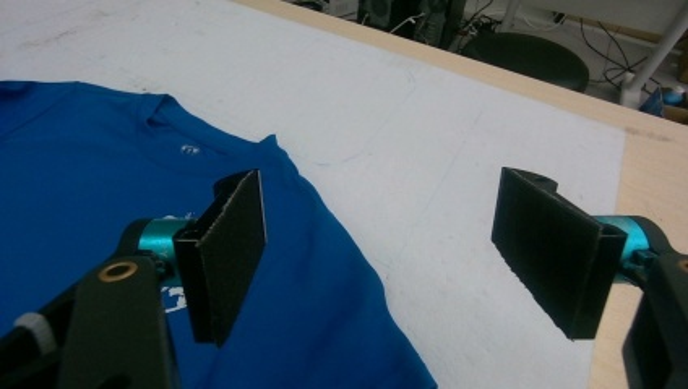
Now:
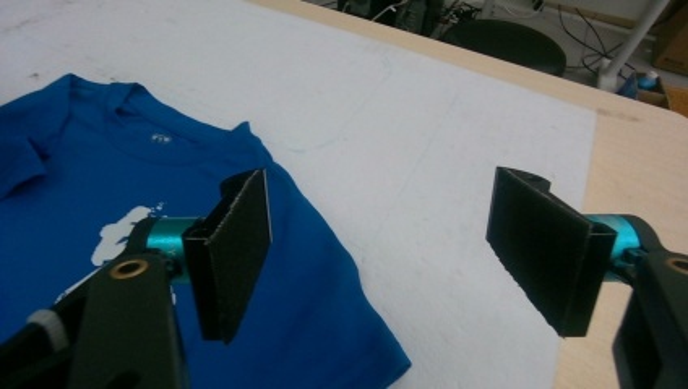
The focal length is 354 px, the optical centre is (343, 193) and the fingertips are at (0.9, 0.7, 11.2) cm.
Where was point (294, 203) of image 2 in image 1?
[320, 217]
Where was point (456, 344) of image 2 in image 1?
[482, 367]
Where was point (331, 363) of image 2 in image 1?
[355, 382]
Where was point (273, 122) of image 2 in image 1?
[299, 135]
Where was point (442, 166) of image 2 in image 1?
[467, 183]
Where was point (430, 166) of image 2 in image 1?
[455, 183]
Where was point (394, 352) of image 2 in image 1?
[419, 373]
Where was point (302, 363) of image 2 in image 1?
[326, 381]
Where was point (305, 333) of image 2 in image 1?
[329, 350]
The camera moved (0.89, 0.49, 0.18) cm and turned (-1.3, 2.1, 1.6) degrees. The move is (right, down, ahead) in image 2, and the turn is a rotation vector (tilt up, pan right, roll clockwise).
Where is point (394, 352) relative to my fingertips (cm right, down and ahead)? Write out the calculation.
In image 1: (419, 373)
Lens distortion: small
Without the rotation = (419, 373) rotated by (1.3, -2.1, -1.6) degrees = (410, 360)
Disparity in x = 410 - 394 = 16 px
Pixels from centre = 410 - 343 = 67 px
Depth = (focal length · move right - pixels from centre · move ahead) / disparity = (354 · 0.89 - 67 · 0.18) / 16 = (315.06 - 12.06) / 16 = 303 / 16 = 18.9 cm
Right of the camera = (x - centre x) · depth / focal length = (394 - 343) · 18.9 / 354 = 2.7 cm
Down from the camera = (y - centre y) · depth / focal length = (352 - 193) · 18.9 / 354 = 8.5 cm
From the fingertips = (right, down, depth) - fingertips = (2.7, 8.5, 18.9) - (0.9, 0.7, 11.2) = (1.8, 7.8, 7.7) cm
Between the fingers? no
